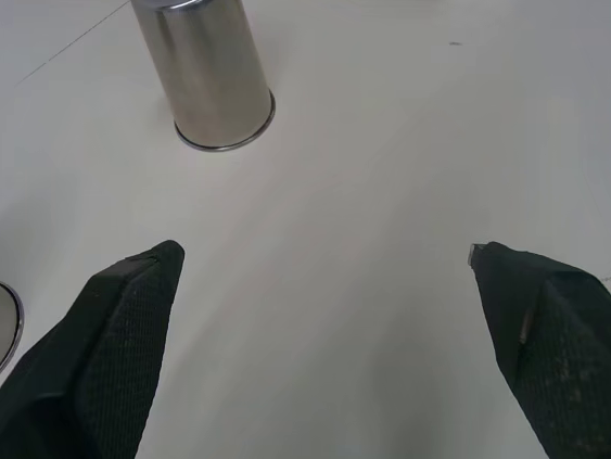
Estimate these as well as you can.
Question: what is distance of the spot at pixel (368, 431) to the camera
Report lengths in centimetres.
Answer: 15.1 cm

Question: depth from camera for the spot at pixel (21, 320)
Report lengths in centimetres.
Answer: 20.0 cm

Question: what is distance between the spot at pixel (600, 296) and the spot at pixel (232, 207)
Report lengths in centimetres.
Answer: 17.1 cm

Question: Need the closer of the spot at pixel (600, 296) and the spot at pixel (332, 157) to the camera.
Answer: the spot at pixel (600, 296)

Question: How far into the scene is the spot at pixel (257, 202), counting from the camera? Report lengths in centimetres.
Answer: 21.6 cm

